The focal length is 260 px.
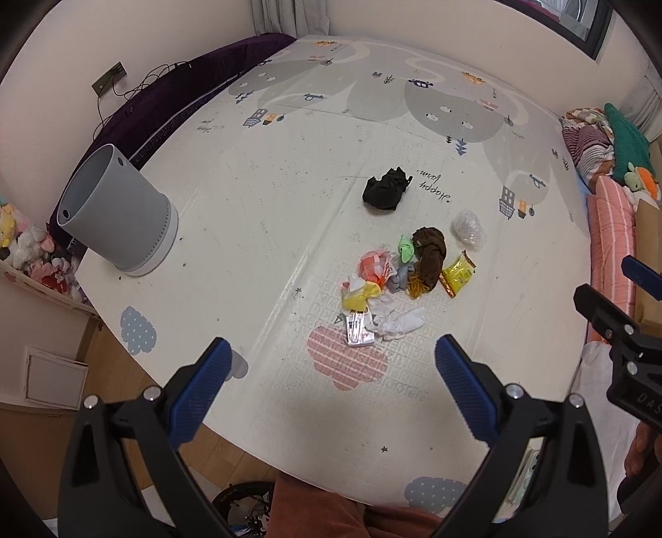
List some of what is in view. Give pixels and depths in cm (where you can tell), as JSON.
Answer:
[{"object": "grey bin", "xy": [114, 215]}, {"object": "yellow snack packet", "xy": [458, 275], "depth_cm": 47.5}, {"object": "play mat", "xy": [256, 199], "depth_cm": 59.1}, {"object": "small foil packet", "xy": [359, 331], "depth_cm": 43.7}, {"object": "green scrap", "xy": [406, 248], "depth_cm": 47.7}, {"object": "clear plastic ball", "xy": [468, 229]}]

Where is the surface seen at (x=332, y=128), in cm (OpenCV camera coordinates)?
(-0.3, -40.4, 65.9)

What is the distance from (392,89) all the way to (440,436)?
41.29 inches

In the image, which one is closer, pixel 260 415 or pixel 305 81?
pixel 260 415

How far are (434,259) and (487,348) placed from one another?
0.747 feet

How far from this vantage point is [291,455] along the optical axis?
15.30 inches

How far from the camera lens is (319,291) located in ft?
1.654

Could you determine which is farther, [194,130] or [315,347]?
[194,130]

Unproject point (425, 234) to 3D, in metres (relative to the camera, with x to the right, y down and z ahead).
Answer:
(0.185, -0.067, 0.481)

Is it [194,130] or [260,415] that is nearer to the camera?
[260,415]

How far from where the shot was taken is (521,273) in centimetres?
49.0

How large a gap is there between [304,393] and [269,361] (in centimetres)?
9.3

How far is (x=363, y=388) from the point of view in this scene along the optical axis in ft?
1.432

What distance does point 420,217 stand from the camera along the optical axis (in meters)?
0.551

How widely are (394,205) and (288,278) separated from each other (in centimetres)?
27.7

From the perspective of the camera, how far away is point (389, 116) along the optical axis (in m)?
0.672

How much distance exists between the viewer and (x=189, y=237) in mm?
568

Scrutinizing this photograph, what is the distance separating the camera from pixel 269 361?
0.459 m
